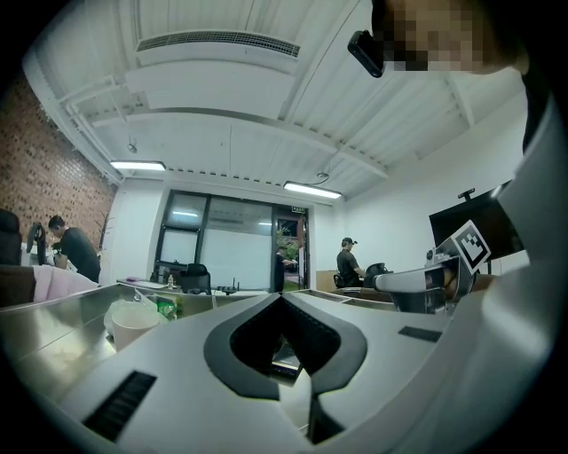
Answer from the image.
So is the spot at pixel 205,218 further from the camera than 7.2 meters, would you say? Write 1 for yes and 0 for no. 0
What is the true 3D distance from the spot at pixel 262,144 to the spot at pixel 244,162, in m? 0.6 meters
What's the range from the camera to the spot at pixel 244,162, in m? 2.5 meters
What distance is there between the spot at pixel 272,220 and the spot at pixel 271,262, in m? 1.1 meters
